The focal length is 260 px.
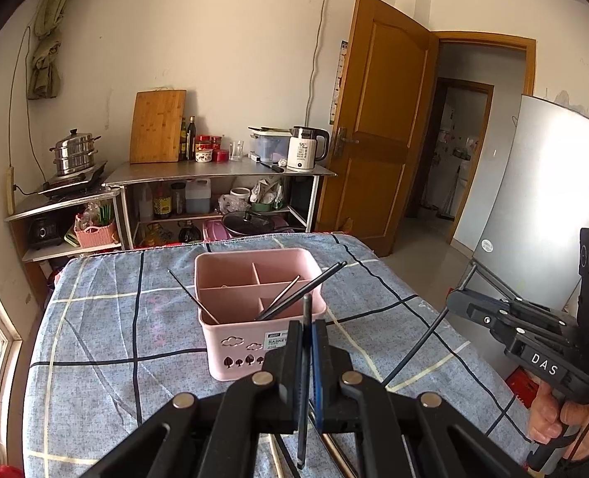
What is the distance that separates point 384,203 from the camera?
1824mm

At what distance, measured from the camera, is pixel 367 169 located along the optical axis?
1.600 metres

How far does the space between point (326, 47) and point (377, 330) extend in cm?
181.1

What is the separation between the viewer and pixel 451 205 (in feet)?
11.681

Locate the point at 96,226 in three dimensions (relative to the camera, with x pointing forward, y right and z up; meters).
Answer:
(0.944, -0.936, 0.081)

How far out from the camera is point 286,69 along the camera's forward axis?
1401mm

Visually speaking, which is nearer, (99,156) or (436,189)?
(99,156)

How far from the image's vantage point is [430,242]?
8.607 ft

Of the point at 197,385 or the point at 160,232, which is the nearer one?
the point at 197,385

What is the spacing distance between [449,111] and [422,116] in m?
1.977

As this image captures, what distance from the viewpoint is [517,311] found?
0.464 ft

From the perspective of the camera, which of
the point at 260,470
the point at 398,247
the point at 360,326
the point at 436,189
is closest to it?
the point at 260,470

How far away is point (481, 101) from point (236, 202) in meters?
3.055

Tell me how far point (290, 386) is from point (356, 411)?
0.075 ft

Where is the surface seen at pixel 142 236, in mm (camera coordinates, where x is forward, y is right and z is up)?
(1351, -921, 33)

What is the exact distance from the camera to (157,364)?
0.287 metres

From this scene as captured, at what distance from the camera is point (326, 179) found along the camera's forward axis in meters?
1.516

